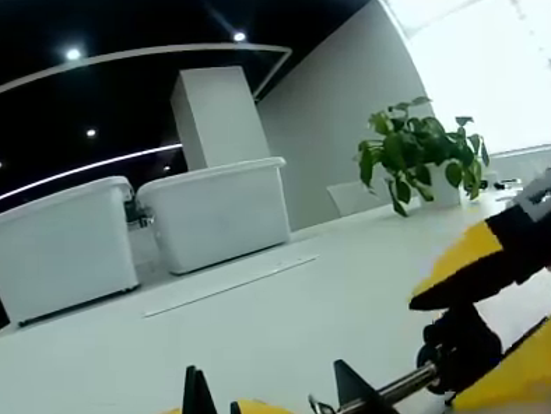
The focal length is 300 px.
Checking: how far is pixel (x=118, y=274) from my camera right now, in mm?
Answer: Pixel (x=118, y=274) sits about 617 mm away.
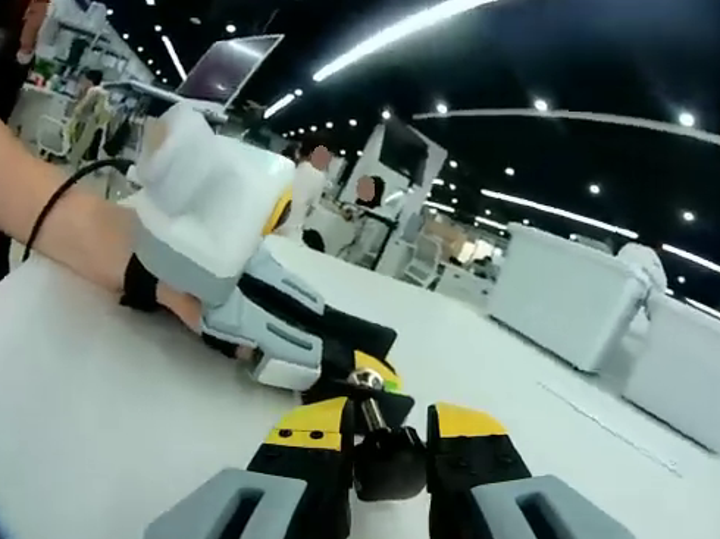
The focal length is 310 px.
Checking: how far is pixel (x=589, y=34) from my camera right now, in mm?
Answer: Pixel (x=589, y=34) sits about 1353 mm away.
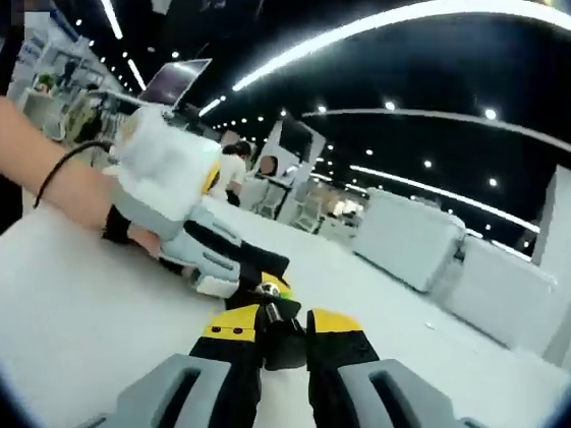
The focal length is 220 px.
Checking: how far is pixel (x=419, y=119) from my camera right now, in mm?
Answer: Pixel (x=419, y=119) sits about 2818 mm away.
